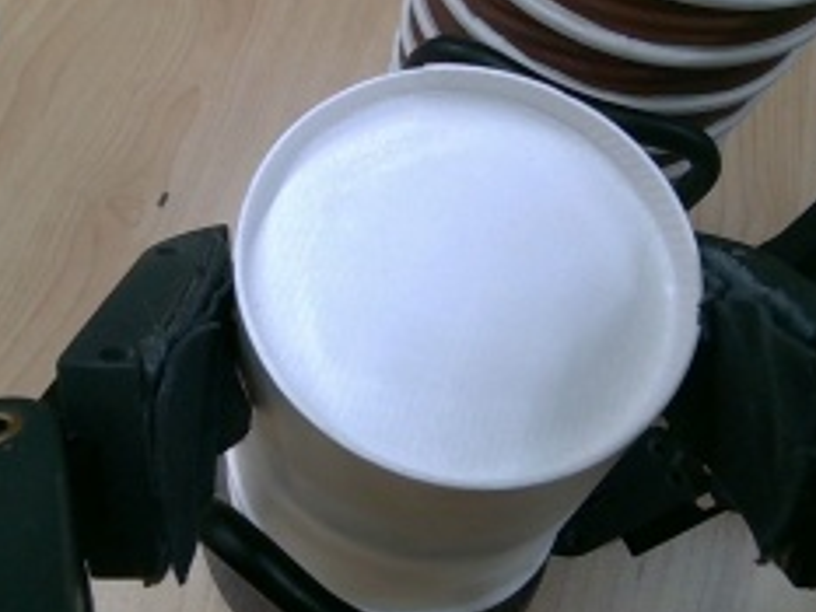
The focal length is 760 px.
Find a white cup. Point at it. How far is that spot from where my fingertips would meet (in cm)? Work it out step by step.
Where the fingertips would meet: at (439, 286), depth ≈ 11.2 cm
White cup: at (471, 271), depth ≈ 9.2 cm
Ahead = object depth − fingertip depth = 9.2 − 11.2 = -2.0 cm
Right of the fingertips ≈ 0.2 cm
Down from the fingertips ≈ -0.2 cm
Distance = √(ahead² + right² + down²) = √((-2.0)² + 0.2² + (-0.2)²) = 2.0 cm
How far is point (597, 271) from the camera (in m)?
0.093
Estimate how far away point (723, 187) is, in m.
0.298
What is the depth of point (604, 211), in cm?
9.7
